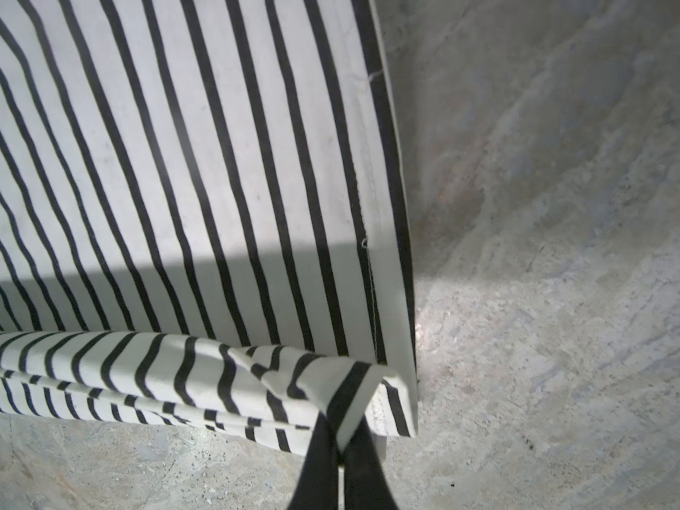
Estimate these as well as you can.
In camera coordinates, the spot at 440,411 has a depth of 146 millimetres.
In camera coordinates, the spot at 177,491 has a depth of 206 millimetres.
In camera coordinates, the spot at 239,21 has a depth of 102 millimetres.
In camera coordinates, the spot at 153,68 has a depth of 112 millimetres.
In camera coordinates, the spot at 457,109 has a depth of 105 millimetres.
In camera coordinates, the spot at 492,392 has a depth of 137 millimetres.
